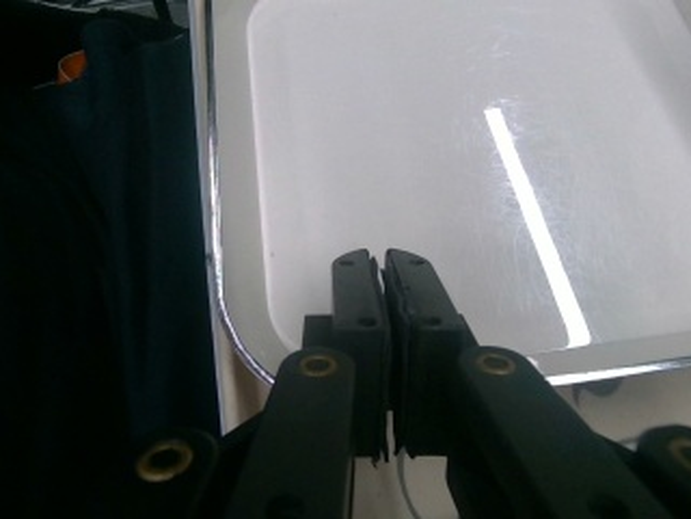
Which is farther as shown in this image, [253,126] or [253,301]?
[253,126]

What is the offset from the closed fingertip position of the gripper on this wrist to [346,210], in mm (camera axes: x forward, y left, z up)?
(18, 6, 20)

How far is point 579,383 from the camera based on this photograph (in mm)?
110

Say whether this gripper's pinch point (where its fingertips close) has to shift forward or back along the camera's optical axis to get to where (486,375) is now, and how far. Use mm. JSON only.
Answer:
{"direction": "back", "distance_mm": 46}

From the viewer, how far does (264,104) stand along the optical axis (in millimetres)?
145

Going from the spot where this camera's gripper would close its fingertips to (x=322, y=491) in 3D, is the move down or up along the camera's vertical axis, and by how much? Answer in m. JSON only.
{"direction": "down", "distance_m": 0.018}

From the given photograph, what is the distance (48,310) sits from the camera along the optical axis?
168mm

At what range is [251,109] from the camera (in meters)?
0.144

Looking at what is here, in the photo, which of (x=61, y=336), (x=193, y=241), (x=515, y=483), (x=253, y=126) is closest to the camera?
(x=515, y=483)

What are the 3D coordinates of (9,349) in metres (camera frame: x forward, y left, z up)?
(0.152, 0.111, -0.030)

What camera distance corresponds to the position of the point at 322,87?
146mm

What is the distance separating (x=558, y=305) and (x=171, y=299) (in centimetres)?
14.5

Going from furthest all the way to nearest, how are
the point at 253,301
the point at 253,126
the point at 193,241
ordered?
the point at 193,241 → the point at 253,126 → the point at 253,301

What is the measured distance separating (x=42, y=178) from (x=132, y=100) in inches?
2.22

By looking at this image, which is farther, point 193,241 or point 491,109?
point 193,241

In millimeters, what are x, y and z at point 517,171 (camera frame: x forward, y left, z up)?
(133, -48, 25)

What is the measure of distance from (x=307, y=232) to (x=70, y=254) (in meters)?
0.116

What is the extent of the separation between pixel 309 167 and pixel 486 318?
65 millimetres

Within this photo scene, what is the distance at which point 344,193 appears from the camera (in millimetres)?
133

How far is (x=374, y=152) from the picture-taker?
0.137 meters

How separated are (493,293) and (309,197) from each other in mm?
56

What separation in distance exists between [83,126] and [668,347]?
24.3 centimetres

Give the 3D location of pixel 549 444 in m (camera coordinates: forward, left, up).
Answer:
(0.054, -0.023, -0.021)

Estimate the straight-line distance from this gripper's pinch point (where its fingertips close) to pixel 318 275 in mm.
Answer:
13

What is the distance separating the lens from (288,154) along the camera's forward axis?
138 millimetres

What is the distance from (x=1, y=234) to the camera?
167mm

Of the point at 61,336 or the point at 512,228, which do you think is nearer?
the point at 512,228
